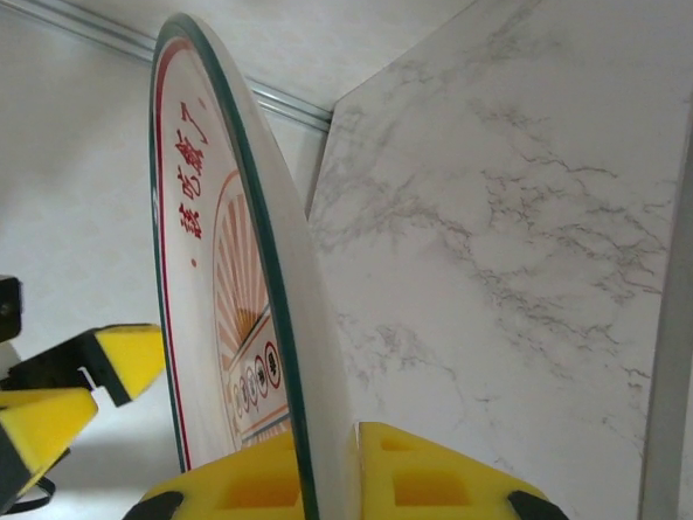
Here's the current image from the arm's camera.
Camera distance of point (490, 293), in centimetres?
33.5
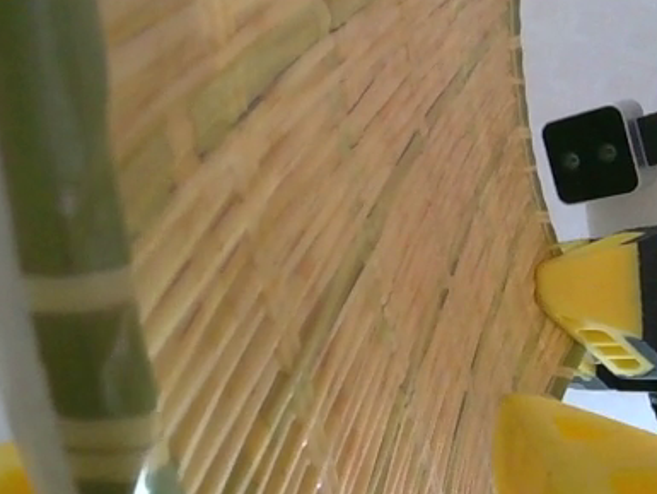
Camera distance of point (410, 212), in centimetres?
14.4
